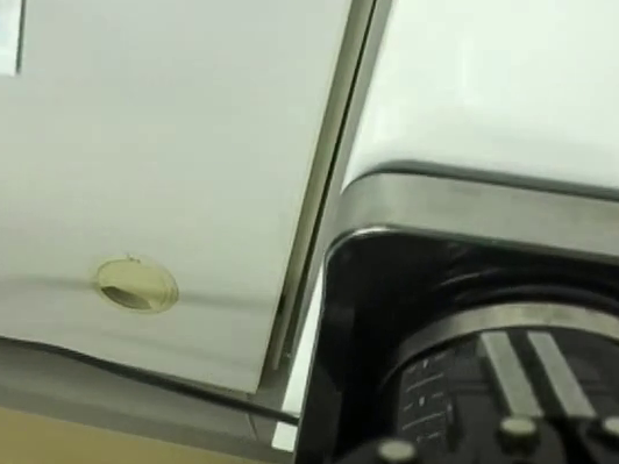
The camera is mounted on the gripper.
Which is more close to camera, the spot at pixel column 353, row 23 or the spot @ column 432, row 383?
Answer: the spot @ column 432, row 383
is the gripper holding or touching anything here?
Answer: i can't make out anything clearly being held or touched by a gripper in this view.
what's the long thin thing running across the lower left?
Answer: it looks like a dark cable or cord.
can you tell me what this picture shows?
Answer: it's a tilted close-up of a pale flat panel with a yellowish oval spot on it, next to a dark, rounded-corner object with a silvery edge, with a dark cable running along the bottom.
